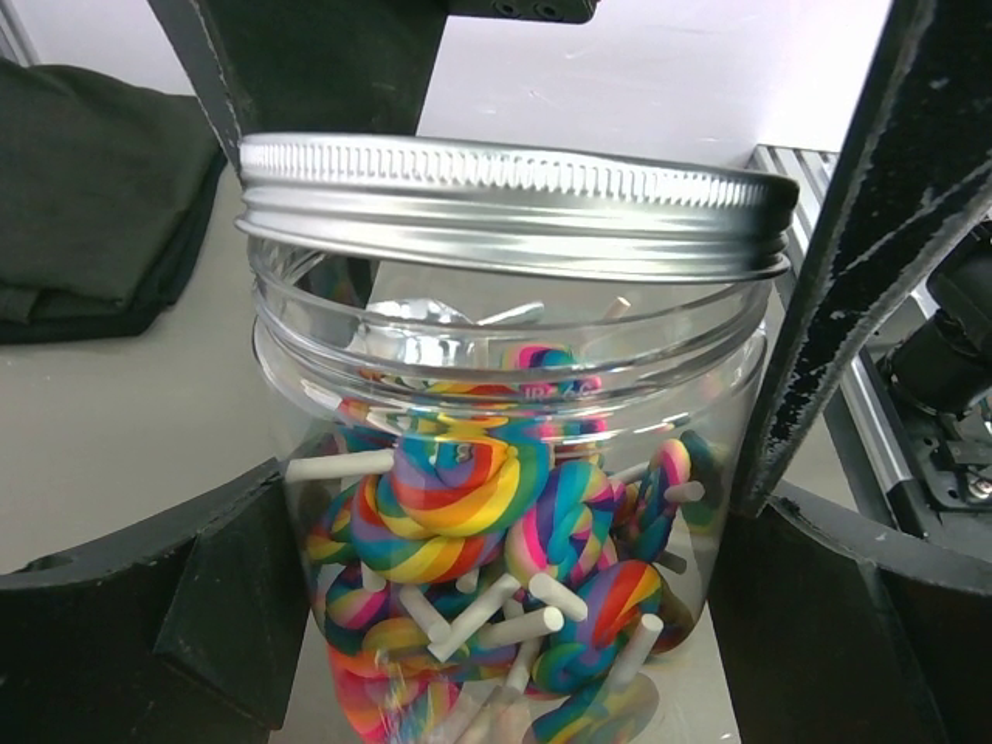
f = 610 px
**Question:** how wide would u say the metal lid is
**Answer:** The span of the metal lid from edge to edge is 1.3 cm.

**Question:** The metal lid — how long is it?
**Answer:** The actual length of the metal lid is close to 6.7 cm.

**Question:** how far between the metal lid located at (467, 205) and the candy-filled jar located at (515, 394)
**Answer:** The metal lid located at (467, 205) and the candy-filled jar located at (515, 394) sit about 2.4 cm from each other.

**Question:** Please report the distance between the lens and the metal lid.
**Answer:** The metal lid appears at a camera distance of 6.1 cm.

